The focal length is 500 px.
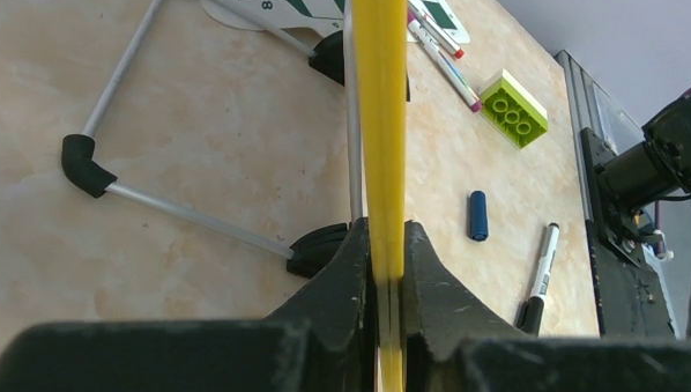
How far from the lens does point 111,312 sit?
0.181m

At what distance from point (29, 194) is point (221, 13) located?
0.158 m

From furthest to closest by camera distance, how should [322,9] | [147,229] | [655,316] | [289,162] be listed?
[655,316], [322,9], [289,162], [147,229]

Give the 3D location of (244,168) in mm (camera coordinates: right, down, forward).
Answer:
(-49, -14, 248)

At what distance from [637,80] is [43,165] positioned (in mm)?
829

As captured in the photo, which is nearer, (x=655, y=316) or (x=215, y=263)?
(x=215, y=263)

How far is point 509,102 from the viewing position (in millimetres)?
448

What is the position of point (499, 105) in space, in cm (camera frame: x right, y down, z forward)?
(14.4, -8.4, 45.1)

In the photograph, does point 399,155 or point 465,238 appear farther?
point 465,238

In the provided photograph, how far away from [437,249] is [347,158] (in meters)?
0.081

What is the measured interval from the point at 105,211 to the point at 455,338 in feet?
0.540

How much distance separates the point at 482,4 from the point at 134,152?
54.1 cm

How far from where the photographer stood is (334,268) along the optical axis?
10.6 cm

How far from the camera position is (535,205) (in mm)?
426

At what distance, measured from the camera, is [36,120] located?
19.7cm

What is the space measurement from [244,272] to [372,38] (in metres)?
0.173

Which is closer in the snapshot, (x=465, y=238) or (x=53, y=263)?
(x=53, y=263)

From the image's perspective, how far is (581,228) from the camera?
0.463 metres

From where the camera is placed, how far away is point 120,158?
211 mm

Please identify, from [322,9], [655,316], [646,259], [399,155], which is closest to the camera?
[399,155]

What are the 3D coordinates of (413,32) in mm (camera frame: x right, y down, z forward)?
(62, -149, 444)

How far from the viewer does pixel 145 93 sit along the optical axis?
0.234 metres

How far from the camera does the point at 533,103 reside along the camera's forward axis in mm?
454
